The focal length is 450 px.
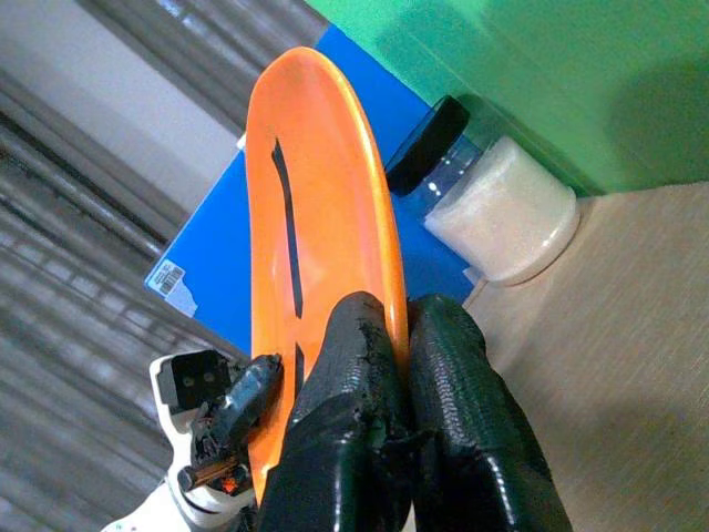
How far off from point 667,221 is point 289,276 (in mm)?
268

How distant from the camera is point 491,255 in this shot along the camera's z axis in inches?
16.83

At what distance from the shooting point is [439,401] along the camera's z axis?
6.4 cm

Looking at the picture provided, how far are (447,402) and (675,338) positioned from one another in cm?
24.5

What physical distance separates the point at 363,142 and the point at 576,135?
326 mm

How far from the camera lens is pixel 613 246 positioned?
34.4 centimetres

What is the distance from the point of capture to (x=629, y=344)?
26.8cm

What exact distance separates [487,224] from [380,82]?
0.641 feet

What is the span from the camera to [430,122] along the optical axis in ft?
1.268

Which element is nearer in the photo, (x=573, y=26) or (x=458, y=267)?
(x=573, y=26)

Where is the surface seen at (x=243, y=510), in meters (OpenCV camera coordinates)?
(-0.084, 0.185, 0.333)

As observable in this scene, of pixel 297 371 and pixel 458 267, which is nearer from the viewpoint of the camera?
pixel 297 371

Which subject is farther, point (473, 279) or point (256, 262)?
point (473, 279)

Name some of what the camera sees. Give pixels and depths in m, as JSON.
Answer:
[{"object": "orange plate", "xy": [320, 222], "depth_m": 0.175}]

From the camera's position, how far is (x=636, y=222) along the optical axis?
1.115 ft

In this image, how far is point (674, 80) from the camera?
0.252 meters

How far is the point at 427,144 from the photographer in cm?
38.7

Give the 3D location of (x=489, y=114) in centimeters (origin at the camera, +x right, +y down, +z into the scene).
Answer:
(12.6, -13.9, 42.1)
